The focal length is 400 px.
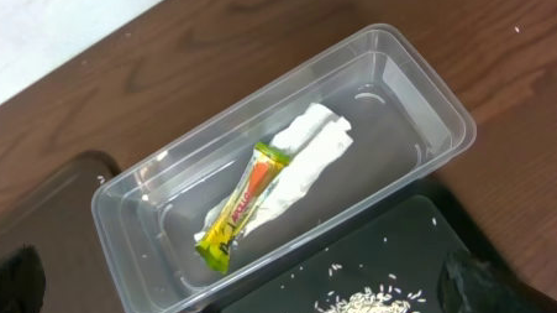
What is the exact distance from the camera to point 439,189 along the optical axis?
0.411m

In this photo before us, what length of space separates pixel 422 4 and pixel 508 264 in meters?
0.284

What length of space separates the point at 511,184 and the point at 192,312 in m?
0.339

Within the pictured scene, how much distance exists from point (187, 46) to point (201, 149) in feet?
0.557

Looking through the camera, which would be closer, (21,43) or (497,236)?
(497,236)

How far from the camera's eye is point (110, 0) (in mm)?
485

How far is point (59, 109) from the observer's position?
516mm

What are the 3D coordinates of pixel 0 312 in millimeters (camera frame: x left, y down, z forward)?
(56, 31, 76)

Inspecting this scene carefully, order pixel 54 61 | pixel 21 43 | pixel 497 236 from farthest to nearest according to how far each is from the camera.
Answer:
pixel 54 61, pixel 21 43, pixel 497 236

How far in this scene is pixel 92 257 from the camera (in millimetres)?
455

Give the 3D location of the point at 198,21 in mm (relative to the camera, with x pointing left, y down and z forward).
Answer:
(106, -178, 512)

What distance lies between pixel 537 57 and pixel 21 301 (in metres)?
0.490

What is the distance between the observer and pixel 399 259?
1.327 ft

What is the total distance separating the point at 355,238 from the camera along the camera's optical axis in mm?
416

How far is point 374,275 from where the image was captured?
404 mm

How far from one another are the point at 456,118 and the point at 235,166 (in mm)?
226

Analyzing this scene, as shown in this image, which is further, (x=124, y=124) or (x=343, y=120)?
(x=124, y=124)

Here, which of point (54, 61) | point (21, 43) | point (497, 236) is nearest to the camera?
point (497, 236)

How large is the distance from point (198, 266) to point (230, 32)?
285mm

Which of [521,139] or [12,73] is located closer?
[521,139]

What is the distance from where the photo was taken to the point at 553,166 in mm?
403

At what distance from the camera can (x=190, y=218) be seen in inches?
17.52

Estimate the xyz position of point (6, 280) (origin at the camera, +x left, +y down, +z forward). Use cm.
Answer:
(5.6, 2.5, 7.7)
